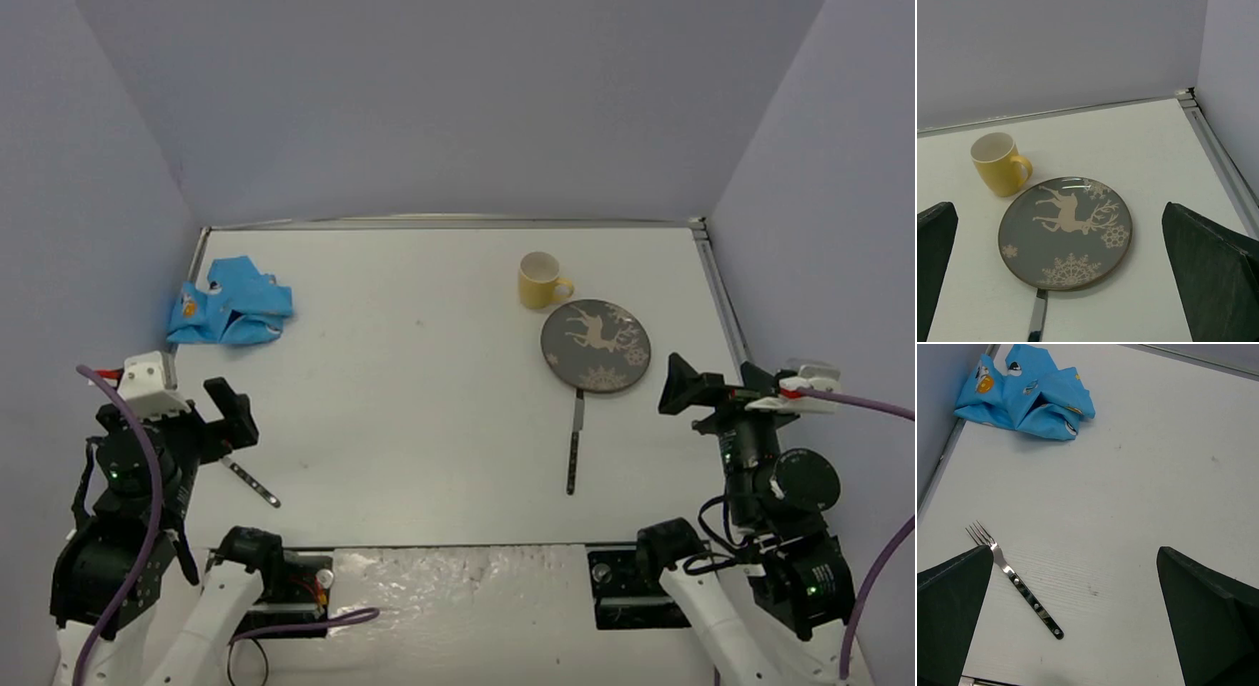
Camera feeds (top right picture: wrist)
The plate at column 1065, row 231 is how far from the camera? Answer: Looks like 55.5cm.
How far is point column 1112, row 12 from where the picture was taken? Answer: 66.3cm, roughly.
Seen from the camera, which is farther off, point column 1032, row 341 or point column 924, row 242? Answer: Point column 1032, row 341, by depth.
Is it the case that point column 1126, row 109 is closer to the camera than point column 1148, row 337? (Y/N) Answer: N
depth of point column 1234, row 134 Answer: Estimated at 66.4cm.
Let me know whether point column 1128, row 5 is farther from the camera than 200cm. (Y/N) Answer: N
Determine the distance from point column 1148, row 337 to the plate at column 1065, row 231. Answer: About 19.4cm.
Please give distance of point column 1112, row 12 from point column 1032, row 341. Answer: Close to 58.1cm.
